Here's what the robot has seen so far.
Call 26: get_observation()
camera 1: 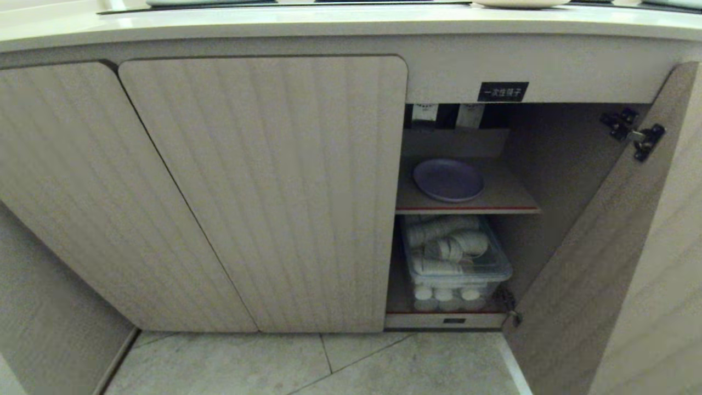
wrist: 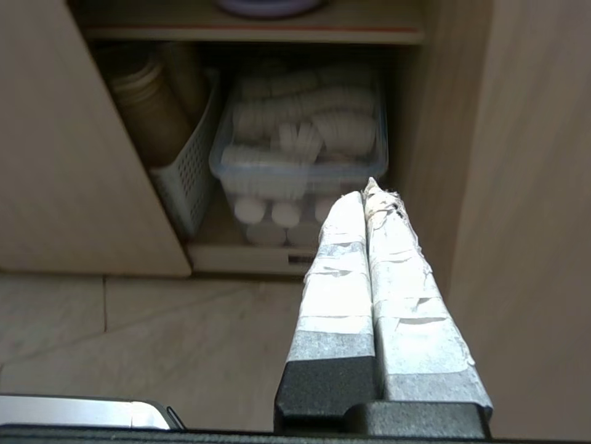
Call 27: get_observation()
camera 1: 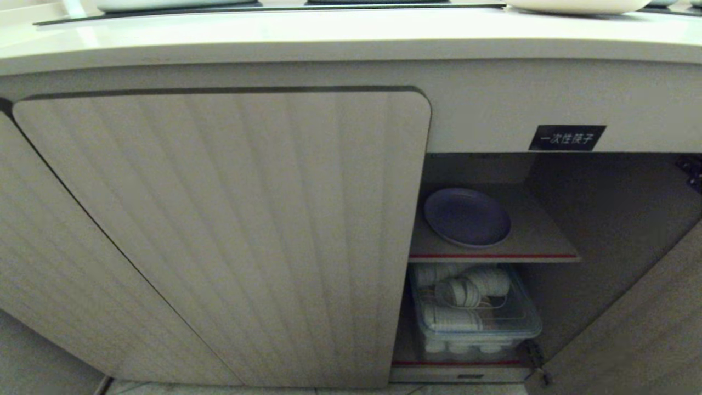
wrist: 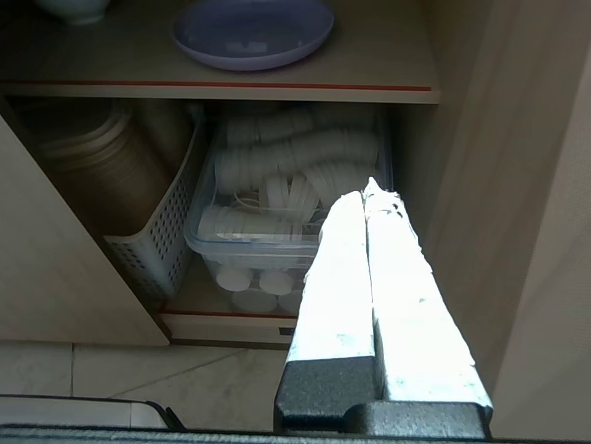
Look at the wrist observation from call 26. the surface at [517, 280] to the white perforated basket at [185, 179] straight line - 625mm
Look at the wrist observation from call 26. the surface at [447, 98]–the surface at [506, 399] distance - 285mm
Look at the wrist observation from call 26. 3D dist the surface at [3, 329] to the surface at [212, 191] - 492mm
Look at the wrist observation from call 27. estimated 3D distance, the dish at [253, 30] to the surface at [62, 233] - 345mm
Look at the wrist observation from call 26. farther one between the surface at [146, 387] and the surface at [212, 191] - The surface at [212, 191]
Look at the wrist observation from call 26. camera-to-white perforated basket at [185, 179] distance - 764mm
